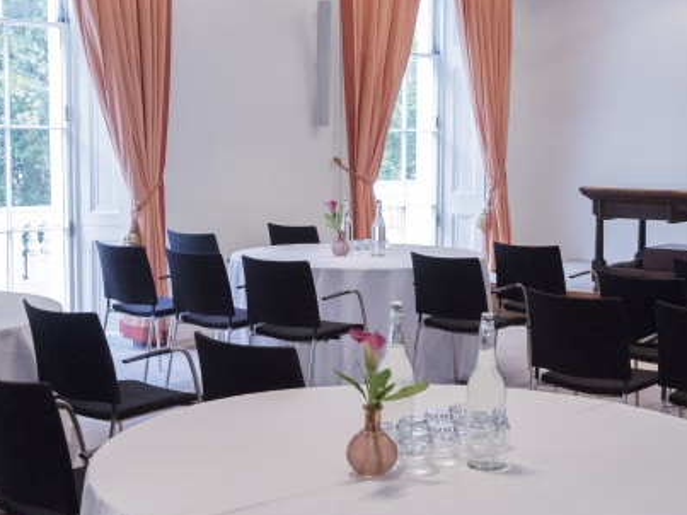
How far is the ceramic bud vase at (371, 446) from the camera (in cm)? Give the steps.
Opposite edges: (371, 405), (371, 479)
Actual size: about 15.2 cm
Size in the image = 479 - 405 = 74 px
Focal length: about 1230 px
Distance = focal length * actual size / size in the image = 1230 * 15.2 / 74 = 252.6 cm
